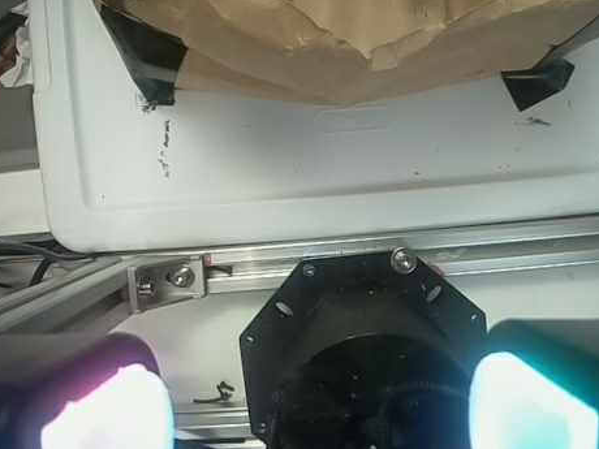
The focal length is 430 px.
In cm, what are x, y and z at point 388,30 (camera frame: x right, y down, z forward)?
(5.2, -11.3, 24.3)

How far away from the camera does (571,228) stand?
0.835 feet

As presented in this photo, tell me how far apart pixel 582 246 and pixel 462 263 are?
0.250 feet

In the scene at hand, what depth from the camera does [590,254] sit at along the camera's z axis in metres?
0.256

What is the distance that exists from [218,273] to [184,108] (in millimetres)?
103

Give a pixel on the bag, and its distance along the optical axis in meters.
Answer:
(339, 22), 0.244 meters

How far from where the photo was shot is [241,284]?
0.869 feet

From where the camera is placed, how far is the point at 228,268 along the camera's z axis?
26.3 centimetres

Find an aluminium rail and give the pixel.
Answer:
(430, 257)

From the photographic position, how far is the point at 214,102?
0.847 ft

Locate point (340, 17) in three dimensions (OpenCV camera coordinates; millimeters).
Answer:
(24, -120, 244)

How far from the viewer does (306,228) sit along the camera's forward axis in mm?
259

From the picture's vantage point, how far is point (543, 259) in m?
0.258

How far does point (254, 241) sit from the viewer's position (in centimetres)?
25.9

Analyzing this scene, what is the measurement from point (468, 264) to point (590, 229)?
79 mm

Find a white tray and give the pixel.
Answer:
(365,172)
